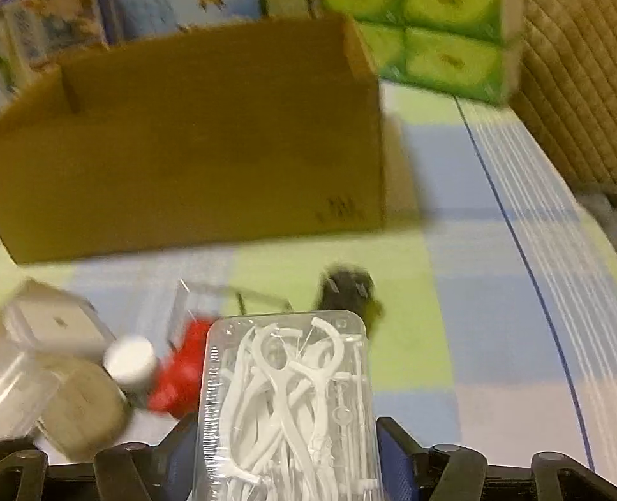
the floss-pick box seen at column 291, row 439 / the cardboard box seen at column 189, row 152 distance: 25 cm
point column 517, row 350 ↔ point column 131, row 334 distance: 26 cm
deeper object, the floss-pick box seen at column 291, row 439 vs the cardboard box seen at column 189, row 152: The cardboard box
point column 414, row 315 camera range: 30 cm
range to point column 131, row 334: 31 cm
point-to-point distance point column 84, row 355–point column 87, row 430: 5 cm
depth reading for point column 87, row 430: 23 cm
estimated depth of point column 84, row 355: 26 cm
